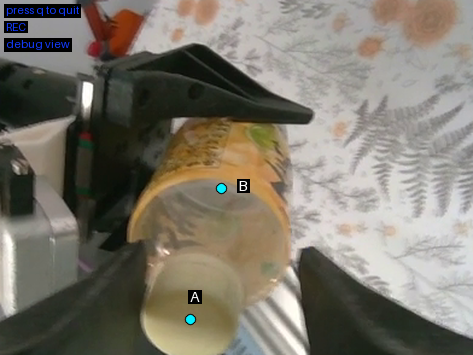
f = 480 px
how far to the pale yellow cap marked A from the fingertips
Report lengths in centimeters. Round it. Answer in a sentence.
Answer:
The Euclidean distance from the gripper fingertips to the pale yellow cap marked A is 2 cm.
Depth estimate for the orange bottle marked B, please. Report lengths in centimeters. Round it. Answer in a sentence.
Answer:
From the lens, the orange bottle marked B is about 17 cm away.
